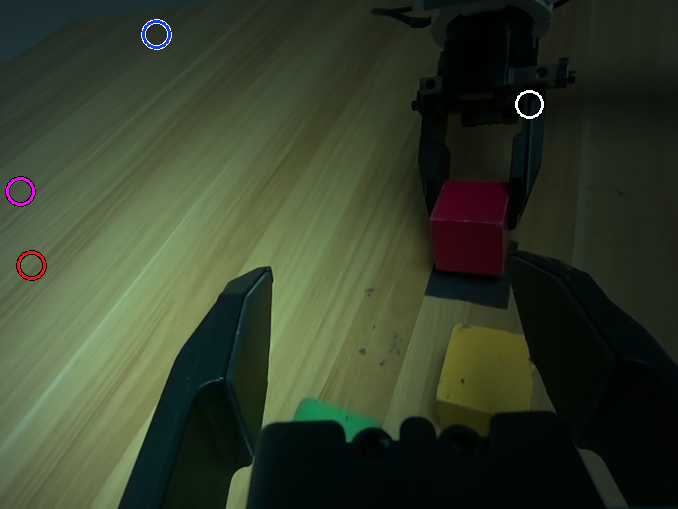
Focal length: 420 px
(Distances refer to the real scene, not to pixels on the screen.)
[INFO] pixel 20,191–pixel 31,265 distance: 13 cm
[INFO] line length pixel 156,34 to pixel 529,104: 64 cm
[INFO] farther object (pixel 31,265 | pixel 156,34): Pixel 156,34
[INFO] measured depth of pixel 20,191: 45 cm
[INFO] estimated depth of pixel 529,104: 24 cm
